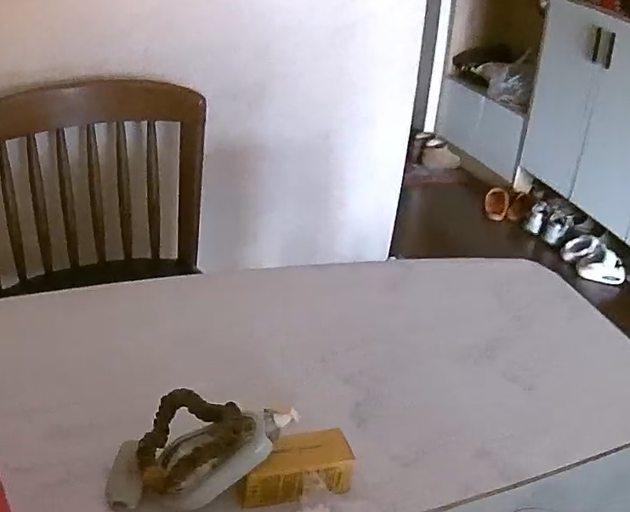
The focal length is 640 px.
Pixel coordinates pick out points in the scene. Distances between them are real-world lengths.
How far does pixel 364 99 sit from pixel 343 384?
0.982 metres

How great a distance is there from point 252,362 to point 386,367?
10.9 centimetres

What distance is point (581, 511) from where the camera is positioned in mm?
406

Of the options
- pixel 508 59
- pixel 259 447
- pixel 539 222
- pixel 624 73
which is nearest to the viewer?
pixel 259 447

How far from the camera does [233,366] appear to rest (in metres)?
0.485

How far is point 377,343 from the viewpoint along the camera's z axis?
536mm

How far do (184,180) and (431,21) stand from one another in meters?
2.232

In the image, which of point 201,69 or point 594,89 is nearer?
point 201,69

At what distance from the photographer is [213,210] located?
1.334 meters

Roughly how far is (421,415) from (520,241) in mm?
2228

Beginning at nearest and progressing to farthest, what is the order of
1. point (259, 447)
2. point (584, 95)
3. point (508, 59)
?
point (259, 447), point (584, 95), point (508, 59)

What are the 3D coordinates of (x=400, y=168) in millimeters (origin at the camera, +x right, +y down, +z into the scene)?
(204, -208, 1495)

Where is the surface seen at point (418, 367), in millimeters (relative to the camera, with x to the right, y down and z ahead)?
(87, 89, 516)

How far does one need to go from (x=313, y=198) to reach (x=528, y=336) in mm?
897

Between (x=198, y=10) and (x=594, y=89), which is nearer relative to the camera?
(x=198, y=10)

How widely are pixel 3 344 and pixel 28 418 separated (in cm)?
9.3

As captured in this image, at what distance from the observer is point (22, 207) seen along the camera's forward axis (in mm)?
1065

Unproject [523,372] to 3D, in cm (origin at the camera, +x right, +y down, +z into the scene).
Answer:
(18.5, 9.4, 53.2)

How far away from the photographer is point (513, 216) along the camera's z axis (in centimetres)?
268.2

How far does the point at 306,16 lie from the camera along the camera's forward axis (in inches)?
47.47

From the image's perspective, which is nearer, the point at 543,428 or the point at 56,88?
the point at 543,428

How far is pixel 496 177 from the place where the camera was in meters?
2.880

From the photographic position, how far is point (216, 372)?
1.562 ft
